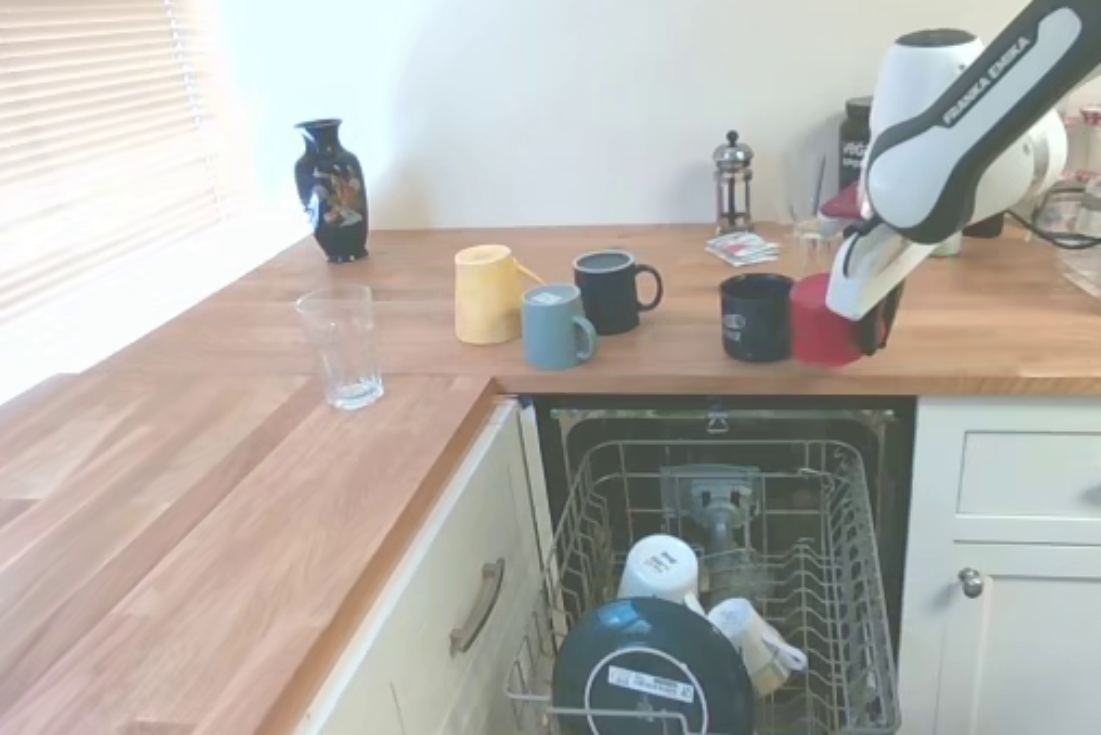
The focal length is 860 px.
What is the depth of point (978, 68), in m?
0.61
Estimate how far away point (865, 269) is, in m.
0.81
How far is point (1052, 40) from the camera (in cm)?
56.7
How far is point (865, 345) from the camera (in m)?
0.95
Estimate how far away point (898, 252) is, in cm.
85.9
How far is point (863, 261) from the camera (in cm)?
80.6
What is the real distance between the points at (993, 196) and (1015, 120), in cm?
9.3
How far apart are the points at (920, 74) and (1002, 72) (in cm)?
14.9
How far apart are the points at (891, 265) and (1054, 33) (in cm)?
31.8
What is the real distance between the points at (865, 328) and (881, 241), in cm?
14.7
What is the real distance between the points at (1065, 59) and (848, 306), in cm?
31.9
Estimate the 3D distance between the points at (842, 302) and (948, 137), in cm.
22.8
